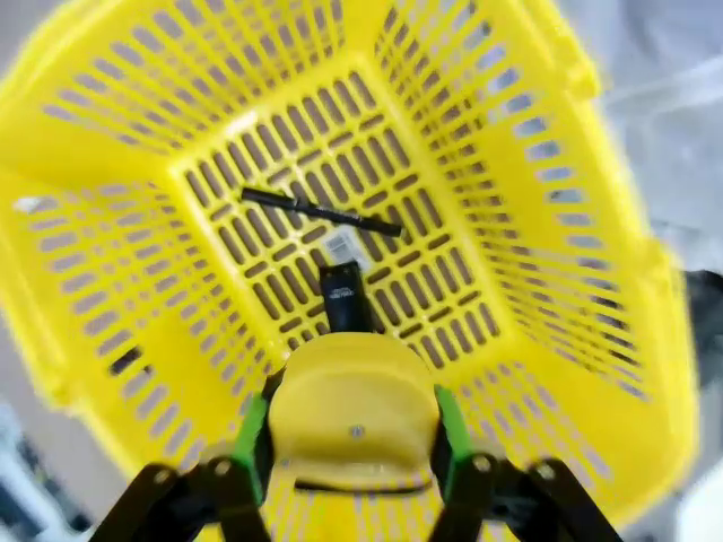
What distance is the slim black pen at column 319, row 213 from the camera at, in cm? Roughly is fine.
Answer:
The depth is 31 cm.
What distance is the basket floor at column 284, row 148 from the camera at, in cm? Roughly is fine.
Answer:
The depth is 30 cm.
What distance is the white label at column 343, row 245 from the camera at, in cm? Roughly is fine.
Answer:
The depth is 32 cm.
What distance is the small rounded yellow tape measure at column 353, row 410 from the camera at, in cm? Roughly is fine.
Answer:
The depth is 12 cm.
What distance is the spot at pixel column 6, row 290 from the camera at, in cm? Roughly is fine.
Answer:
The depth is 13 cm.
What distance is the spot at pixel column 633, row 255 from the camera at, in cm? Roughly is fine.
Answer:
The depth is 14 cm.
